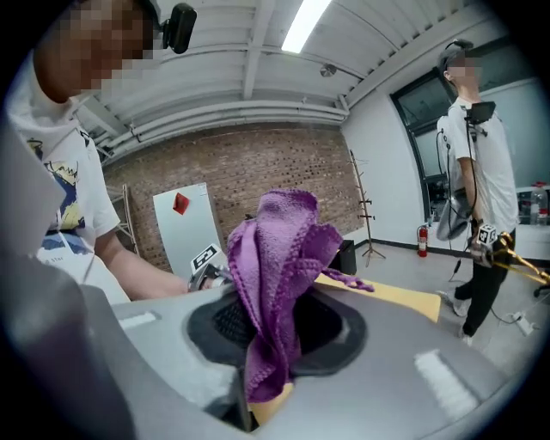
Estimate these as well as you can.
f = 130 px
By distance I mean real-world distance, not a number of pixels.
Straight-line distance, the spot at (282,124) to the spot at (342,266): 2.32 m.
Straight-line distance, the spot at (360,142) to the spot at (185,227): 2.96 m.
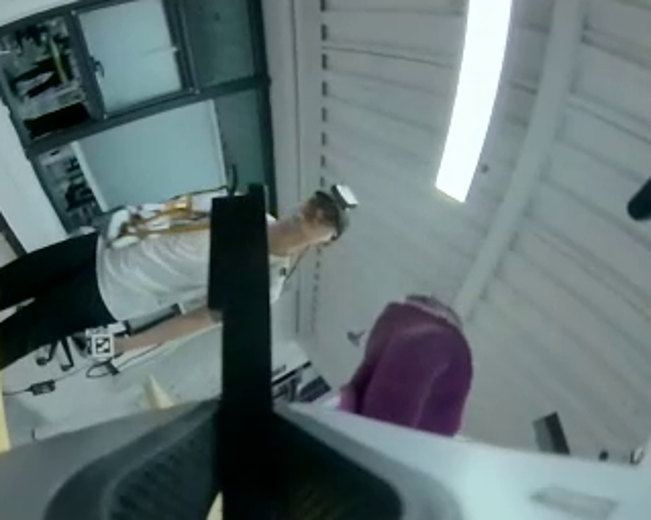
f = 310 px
Straight-line distance, the spot at (33,158) to the spot at (521,304): 3.57 m.
Straight-line distance, the spot at (413,107) to the spot at (466,390): 2.24 m.
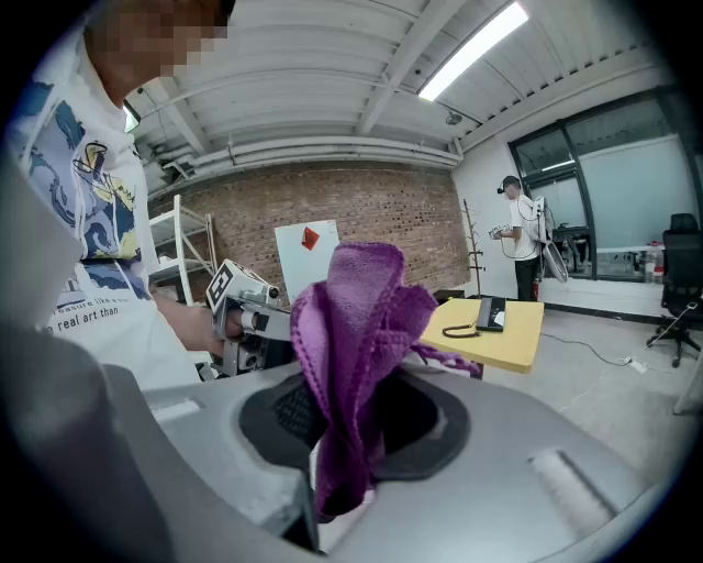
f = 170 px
Straight-line distance, the spot at (244,265) to the spot at (359,159): 2.07 m.
Straight-line distance, the spot at (412,200) to the spot at (486,213): 1.31 m.
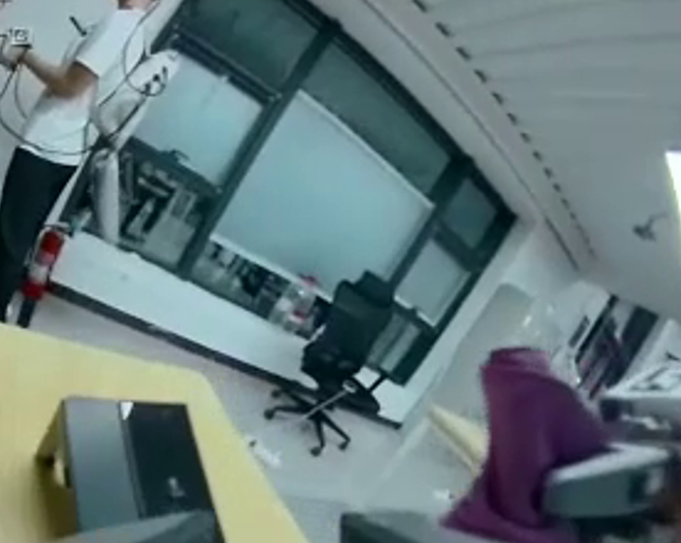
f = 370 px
Straight-line distance, the spot at (16,240) to the spot at (30,151): 0.34 m.
Straight-line distance, the spot at (356,30) to the spot at (568,99): 1.53 m.
